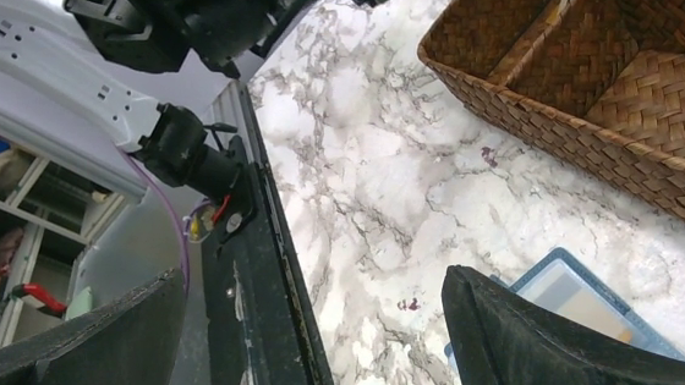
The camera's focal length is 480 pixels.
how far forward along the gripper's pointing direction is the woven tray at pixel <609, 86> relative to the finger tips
20.1 centimetres or so.
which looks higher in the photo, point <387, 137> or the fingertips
Point <387, 137> is higher in the photo.
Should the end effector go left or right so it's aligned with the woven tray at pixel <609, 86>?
The answer is right.
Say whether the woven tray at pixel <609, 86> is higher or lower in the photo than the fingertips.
In the photo, the woven tray at pixel <609, 86> appears higher than the fingertips.
